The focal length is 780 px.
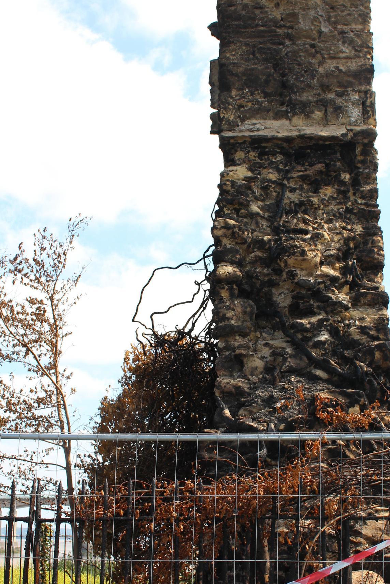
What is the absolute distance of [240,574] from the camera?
15.1 ft

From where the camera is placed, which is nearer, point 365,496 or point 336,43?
point 365,496

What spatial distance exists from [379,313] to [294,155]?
4.63 feet

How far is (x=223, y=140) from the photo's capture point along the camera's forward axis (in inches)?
239

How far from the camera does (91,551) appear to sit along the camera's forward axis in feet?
20.3

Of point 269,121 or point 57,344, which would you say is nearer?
point 269,121

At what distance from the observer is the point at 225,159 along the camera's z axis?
20.0ft

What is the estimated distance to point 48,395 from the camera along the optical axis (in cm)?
979

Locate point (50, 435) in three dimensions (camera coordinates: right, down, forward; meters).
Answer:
(-0.69, 0.69, 3.71)

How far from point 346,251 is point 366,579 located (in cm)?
277

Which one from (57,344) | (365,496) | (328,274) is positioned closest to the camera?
(365,496)

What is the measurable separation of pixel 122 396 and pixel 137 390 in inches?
27.1

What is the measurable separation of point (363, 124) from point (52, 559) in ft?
13.2

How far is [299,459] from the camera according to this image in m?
3.73

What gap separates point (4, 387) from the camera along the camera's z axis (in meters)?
9.80

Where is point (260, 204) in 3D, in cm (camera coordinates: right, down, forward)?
(50, -66, 591)

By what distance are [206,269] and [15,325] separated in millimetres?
3972

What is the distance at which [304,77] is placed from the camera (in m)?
6.16

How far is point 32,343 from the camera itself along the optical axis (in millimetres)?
9925

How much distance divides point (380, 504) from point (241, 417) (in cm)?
112

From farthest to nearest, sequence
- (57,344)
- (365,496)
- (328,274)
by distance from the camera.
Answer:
(57,344), (328,274), (365,496)

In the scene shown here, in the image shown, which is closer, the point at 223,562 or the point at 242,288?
the point at 223,562

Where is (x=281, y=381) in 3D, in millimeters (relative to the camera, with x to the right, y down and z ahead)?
(601, 623, 5375)
